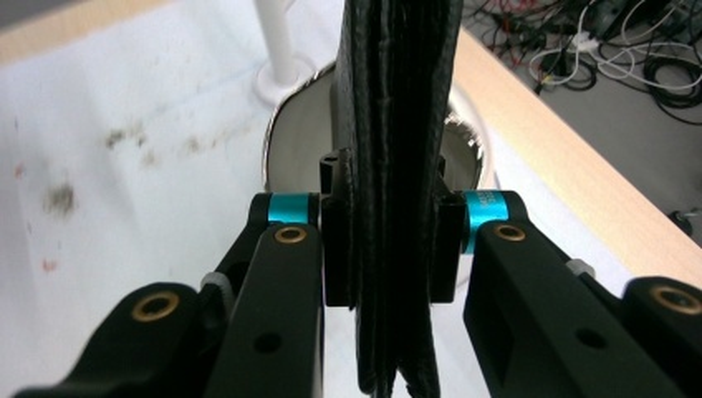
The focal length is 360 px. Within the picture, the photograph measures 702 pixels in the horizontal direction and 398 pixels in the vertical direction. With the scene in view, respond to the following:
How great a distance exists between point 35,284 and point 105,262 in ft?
0.164

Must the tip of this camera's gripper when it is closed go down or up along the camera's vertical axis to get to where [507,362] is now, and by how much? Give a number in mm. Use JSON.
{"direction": "down", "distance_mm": 23}

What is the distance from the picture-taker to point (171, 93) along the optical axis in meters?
0.332

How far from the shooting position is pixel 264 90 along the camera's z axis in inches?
12.42

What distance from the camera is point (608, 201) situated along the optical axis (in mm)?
300

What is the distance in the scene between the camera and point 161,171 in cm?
29.9

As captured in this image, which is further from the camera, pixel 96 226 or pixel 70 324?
pixel 96 226

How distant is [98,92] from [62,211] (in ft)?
0.397

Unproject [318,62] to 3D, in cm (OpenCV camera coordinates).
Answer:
(-3.0, -13.0, 34.3)

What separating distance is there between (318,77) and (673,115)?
1317mm

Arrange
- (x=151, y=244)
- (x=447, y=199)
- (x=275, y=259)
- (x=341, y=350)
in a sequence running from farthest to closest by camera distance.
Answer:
(x=151, y=244) > (x=341, y=350) > (x=447, y=199) > (x=275, y=259)

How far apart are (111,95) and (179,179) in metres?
0.121

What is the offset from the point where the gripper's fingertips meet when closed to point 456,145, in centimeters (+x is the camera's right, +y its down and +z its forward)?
(4.4, -3.3, 6.7)

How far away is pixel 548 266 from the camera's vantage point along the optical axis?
6.6 cm

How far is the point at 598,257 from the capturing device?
0.263m

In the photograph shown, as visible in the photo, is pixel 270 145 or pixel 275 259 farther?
pixel 270 145

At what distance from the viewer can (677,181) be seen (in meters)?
0.985

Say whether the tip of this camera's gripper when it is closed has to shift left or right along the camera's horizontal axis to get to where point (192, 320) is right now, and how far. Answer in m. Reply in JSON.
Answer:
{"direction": "left", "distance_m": 0.034}

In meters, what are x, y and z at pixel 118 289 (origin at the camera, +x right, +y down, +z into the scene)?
(-0.169, 0.066, 0.260)

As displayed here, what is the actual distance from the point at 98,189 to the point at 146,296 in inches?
11.41

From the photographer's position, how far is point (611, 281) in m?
0.255

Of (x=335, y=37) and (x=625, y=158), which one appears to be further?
(x=625, y=158)

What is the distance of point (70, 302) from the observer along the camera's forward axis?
0.841 ft

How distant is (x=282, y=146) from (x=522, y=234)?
0.169 m

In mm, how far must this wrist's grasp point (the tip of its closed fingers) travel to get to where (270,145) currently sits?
125

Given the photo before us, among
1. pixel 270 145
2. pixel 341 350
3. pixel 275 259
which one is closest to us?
pixel 275 259

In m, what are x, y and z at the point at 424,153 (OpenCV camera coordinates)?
(0.016, -0.009, 0.076)
